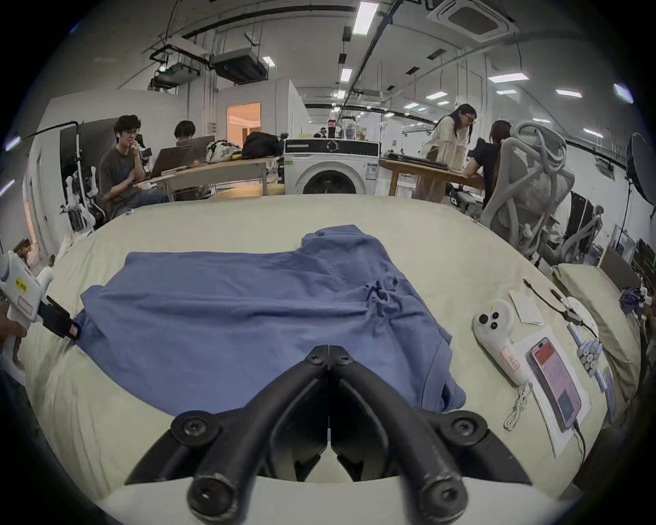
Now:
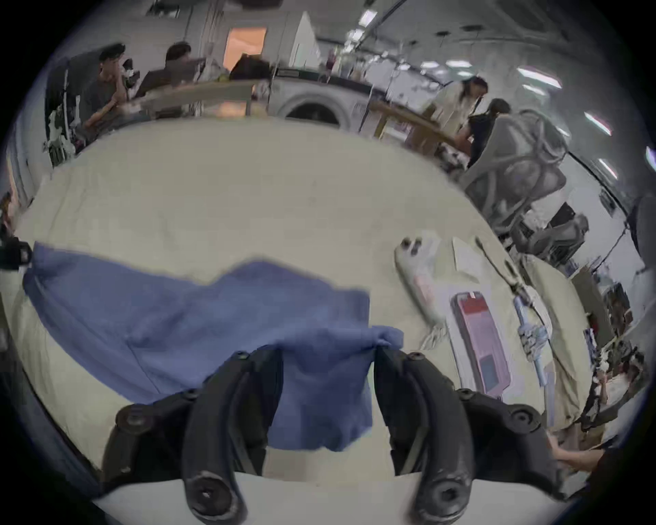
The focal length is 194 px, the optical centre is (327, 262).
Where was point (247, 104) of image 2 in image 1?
[264, 182]
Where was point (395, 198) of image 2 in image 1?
[448, 264]
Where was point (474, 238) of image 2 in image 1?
[522, 281]
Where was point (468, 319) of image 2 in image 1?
[543, 368]
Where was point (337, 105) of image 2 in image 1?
[349, 169]
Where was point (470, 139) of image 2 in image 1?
[480, 172]
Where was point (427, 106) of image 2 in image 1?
[428, 149]
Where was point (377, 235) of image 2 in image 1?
[452, 315]
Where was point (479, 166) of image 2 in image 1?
[497, 198]
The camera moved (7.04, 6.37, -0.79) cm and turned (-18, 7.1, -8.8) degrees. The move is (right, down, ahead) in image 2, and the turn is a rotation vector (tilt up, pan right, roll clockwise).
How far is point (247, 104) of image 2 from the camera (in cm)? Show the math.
Same point in image 1: (264, 182)
Lens distortion: too large to triangulate
Depth by eye ~ 86.9 cm
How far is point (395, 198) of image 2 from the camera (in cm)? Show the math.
Same point in image 1: (448, 264)
Lens distortion: too large to triangulate
Depth by eye ~ 39.8 cm
